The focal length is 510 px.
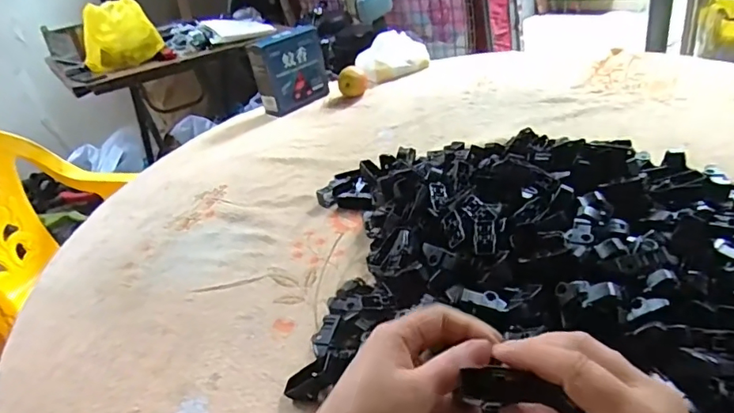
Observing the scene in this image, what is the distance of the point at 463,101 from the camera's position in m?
0.938

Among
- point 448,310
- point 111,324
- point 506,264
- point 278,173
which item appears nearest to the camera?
point 448,310

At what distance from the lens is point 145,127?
2666 mm

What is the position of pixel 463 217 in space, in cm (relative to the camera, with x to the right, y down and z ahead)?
(9.4, 1.1, 49.4)

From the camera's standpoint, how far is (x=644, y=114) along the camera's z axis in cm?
77.6

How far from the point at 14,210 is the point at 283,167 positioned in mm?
1205

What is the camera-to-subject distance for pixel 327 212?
66.4 cm

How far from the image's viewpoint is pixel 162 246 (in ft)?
2.159

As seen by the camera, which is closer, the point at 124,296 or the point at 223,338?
the point at 223,338

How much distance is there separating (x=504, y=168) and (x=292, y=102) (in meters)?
0.616

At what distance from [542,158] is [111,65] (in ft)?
6.670

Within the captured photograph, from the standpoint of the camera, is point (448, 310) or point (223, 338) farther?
point (223, 338)

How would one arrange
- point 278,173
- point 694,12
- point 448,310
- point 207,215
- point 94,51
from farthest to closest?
point 694,12
point 94,51
point 278,173
point 207,215
point 448,310

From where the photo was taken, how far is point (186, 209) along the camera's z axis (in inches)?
28.97

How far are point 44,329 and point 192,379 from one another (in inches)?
8.22

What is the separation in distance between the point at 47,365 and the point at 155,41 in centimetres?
195.2

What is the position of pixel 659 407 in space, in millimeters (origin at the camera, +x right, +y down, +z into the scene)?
(127, 87, 220)

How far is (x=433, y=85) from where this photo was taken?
3.560 feet

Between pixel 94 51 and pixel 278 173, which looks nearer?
pixel 278 173

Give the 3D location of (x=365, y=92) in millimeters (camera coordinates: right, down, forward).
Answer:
(-2, -237, 1060)

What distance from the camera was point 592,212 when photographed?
0.483m

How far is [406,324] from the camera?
0.299m

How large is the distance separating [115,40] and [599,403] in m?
2.227
